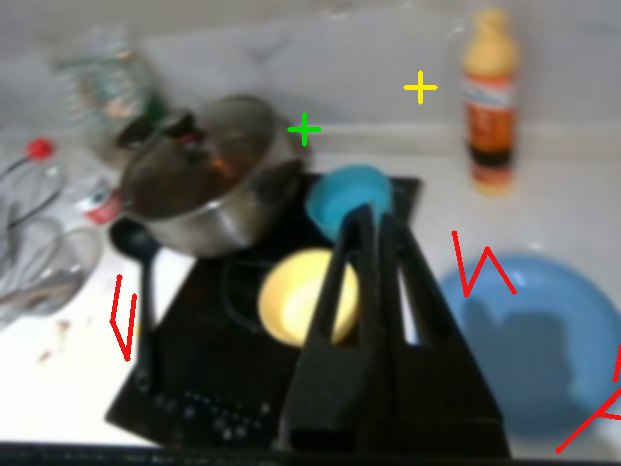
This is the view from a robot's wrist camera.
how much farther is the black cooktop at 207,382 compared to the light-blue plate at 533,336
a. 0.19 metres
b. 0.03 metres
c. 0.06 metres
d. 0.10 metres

d. 0.10 metres

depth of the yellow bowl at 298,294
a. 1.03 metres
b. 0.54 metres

b. 0.54 metres

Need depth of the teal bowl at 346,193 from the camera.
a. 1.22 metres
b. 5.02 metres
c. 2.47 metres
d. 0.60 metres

d. 0.60 metres

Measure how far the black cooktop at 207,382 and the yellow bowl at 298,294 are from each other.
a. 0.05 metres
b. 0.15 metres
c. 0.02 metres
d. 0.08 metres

b. 0.15 metres

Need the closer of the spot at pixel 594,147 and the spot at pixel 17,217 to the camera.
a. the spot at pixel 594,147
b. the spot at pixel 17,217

a. the spot at pixel 594,147

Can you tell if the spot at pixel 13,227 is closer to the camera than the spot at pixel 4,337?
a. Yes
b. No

b. No

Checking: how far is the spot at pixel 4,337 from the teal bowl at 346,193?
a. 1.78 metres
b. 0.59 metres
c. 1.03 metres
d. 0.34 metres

b. 0.59 metres

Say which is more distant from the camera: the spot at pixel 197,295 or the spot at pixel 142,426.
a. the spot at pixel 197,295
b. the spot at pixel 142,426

a. the spot at pixel 197,295

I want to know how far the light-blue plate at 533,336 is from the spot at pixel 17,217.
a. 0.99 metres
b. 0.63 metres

a. 0.99 metres

